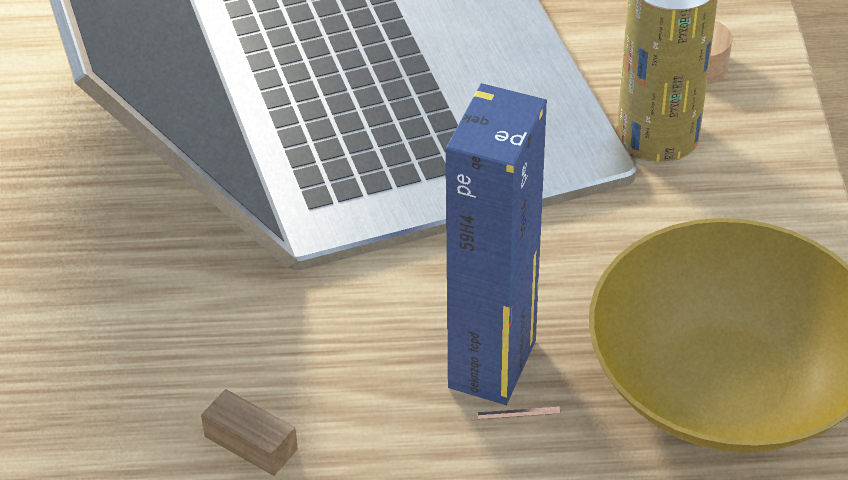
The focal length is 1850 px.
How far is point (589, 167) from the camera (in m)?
1.154
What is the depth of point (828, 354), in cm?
104.6
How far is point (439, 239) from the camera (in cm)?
113.1
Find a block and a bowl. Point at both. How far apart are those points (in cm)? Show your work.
Block: at (249, 432), depth ≈ 100.8 cm
Bowl: at (727, 333), depth ≈ 107.2 cm
Offset in the image plane ≈ 27.6 cm
Depth offset = 107.2 - 100.8 = 6.4 cm
Straight-line distance = √(offset in the image plane² + depth offset²) = √(27.6² + 6.4²) = 28.3 cm
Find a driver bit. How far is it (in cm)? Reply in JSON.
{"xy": [518, 412], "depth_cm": 103.6}
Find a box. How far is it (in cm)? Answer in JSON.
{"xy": [493, 240], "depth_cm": 94.7}
